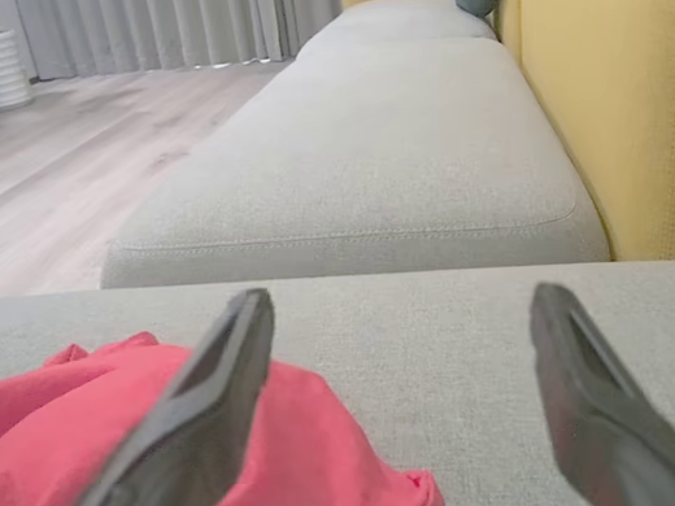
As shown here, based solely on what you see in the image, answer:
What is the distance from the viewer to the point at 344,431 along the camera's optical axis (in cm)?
22.1

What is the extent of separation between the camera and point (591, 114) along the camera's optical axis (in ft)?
2.40

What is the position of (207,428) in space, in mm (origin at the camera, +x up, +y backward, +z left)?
(-23, -84, 17)

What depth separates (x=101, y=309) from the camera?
511mm

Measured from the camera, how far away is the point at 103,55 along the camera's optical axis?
4.05 m

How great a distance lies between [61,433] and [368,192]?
0.50m

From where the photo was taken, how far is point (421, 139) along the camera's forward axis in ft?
2.71

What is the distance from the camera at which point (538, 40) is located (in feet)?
3.88

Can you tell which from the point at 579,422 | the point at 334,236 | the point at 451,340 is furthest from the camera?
the point at 334,236

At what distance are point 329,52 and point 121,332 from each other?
49.60 inches

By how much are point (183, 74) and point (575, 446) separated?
3.96 meters

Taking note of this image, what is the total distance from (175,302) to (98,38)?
3.99 meters

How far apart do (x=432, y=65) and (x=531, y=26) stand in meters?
0.22

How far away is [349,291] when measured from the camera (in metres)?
0.48

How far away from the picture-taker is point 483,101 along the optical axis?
0.98m

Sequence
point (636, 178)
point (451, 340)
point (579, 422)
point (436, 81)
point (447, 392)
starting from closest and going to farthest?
point (579, 422) → point (447, 392) → point (451, 340) → point (636, 178) → point (436, 81)

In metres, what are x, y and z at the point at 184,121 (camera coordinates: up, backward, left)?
(0.541, -2.694, 0.623)

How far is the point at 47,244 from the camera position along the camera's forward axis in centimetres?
167.5

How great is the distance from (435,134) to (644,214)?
12.76 inches

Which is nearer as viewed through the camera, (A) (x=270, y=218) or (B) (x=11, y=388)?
(B) (x=11, y=388)

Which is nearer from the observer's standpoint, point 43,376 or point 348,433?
point 348,433

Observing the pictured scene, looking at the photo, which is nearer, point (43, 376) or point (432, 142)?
point (43, 376)

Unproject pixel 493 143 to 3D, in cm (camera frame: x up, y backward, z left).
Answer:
(13.9, -80.1, -19.9)
